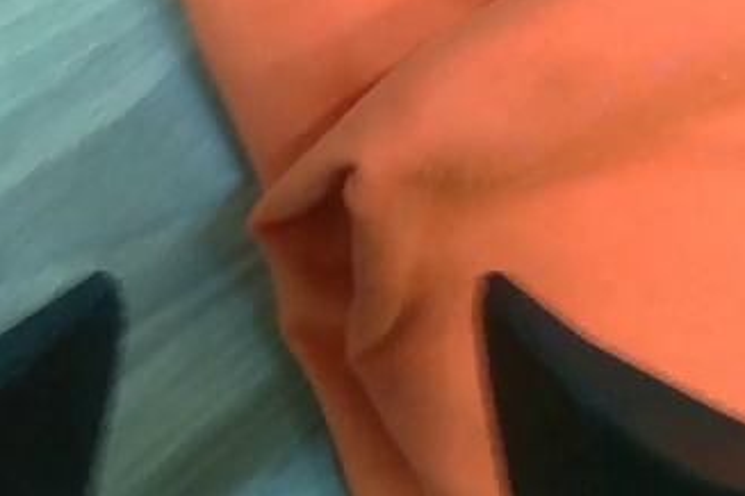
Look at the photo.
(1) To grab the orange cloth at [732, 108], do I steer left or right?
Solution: That's right.
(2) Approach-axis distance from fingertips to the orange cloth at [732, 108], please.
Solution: 45 millimeters forward.
